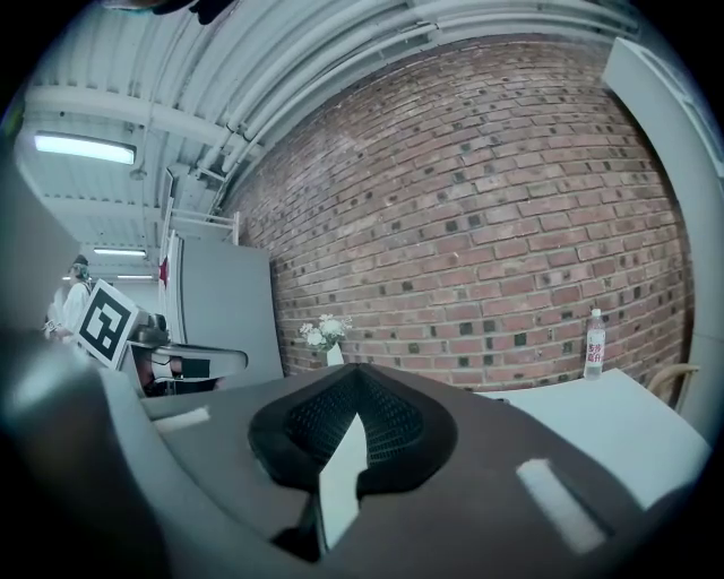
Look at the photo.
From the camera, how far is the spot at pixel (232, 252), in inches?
32.0 in
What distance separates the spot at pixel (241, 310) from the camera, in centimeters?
81.5 cm
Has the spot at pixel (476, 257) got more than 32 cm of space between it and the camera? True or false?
true
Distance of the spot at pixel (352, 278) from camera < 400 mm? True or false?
false
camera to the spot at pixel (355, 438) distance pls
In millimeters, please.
452 mm
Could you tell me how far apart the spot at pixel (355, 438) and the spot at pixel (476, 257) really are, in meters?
0.720 m
